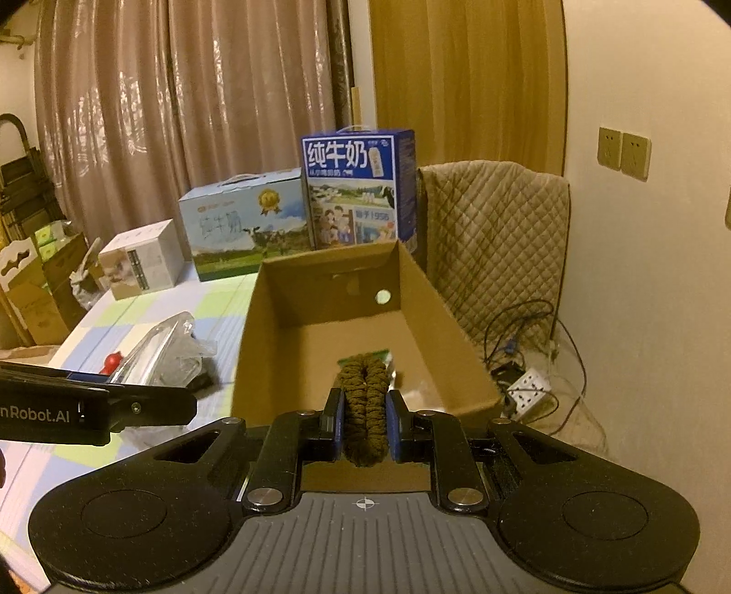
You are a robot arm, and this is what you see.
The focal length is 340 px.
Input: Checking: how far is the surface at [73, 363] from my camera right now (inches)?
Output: Roughly 20.0 in from the viewpoint.
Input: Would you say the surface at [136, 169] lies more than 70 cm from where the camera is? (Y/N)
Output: Y
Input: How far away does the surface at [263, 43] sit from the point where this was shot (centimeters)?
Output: It's roughly 112.2 cm from the lens.
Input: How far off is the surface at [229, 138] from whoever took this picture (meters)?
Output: Somewhere near 1.349 m.
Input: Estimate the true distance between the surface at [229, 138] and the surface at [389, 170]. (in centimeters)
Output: Around 114.9 cm, point to point.
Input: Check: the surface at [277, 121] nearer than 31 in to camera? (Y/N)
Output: N
